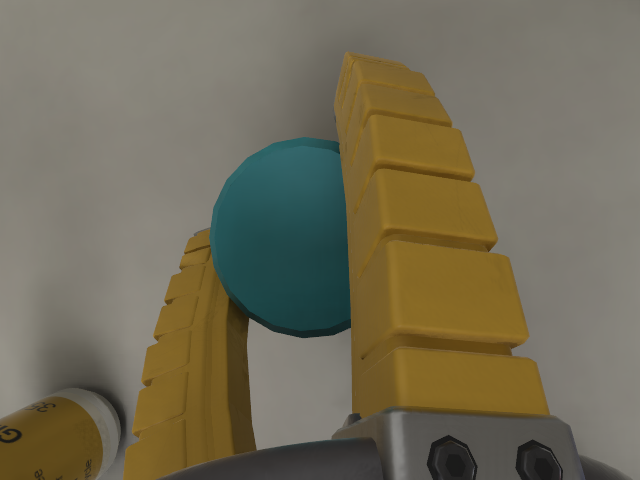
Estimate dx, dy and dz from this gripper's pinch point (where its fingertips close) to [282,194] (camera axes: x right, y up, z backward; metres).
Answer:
(-0.015, 0.002, 0.034)

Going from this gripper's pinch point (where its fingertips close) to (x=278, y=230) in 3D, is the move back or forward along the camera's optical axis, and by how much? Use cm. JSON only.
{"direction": "back", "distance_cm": 3.3}

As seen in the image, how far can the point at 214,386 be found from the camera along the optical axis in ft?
0.306

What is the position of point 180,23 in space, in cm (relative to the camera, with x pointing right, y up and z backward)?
(-9.4, 14.5, -25.9)

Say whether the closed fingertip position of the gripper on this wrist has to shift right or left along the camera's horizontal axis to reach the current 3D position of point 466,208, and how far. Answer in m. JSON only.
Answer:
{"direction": "right", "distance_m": 0.016}

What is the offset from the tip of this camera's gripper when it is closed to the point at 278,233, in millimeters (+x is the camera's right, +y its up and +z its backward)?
(-16, -9, 33)

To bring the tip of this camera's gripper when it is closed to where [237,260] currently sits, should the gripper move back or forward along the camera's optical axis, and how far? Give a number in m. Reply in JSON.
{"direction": "back", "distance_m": 0.031}

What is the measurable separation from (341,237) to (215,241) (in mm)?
36

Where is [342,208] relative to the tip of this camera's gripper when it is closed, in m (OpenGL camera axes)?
(0.001, -0.002, 0.037)

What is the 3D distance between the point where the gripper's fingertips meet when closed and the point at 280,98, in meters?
0.137

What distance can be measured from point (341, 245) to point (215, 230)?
0.036 metres

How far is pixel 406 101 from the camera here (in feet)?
0.243

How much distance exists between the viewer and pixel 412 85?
8.2 cm

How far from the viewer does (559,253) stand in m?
0.219

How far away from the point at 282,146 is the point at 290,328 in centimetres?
5.1

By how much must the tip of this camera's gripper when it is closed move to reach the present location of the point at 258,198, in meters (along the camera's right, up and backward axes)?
(-0.022, 0.001, 0.033)

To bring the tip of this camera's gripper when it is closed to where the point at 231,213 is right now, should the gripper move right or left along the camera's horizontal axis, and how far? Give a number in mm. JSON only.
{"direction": "left", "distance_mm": 30}

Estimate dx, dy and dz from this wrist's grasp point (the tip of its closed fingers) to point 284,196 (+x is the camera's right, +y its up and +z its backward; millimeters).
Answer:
(-14, 2, 34)

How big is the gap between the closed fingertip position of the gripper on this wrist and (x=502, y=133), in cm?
14.0

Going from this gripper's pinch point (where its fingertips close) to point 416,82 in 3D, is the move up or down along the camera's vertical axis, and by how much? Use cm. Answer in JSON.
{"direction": "up", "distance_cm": 2.4}
